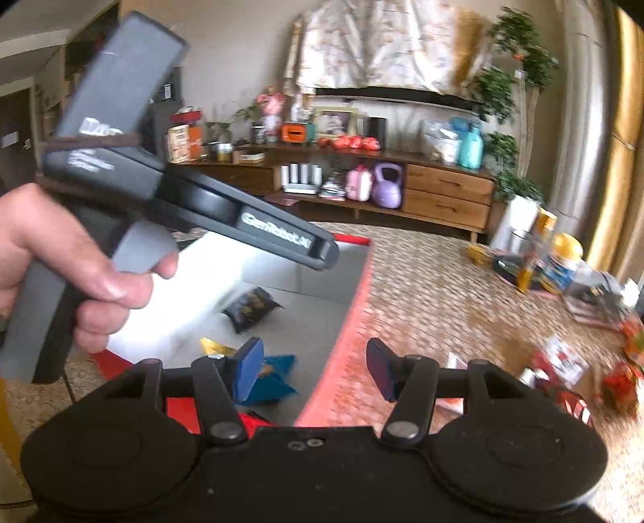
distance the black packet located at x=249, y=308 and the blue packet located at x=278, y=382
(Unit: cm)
11.8 cm

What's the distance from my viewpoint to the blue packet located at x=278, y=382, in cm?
28.7 cm

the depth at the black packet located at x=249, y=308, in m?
0.374 m

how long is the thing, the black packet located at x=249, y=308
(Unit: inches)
2.5 in

